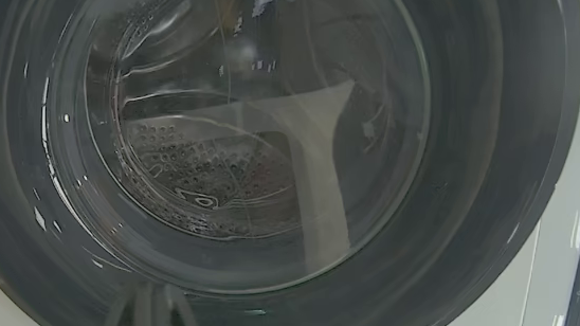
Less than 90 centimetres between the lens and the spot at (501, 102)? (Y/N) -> Y
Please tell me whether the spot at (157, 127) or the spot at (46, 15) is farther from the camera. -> The spot at (157, 127)
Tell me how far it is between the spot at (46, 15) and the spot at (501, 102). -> 31.9 centimetres
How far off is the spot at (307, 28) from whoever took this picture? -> 43.6 centimetres
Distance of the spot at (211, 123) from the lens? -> 45.6 centimetres
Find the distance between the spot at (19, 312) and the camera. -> 44.8 centimetres
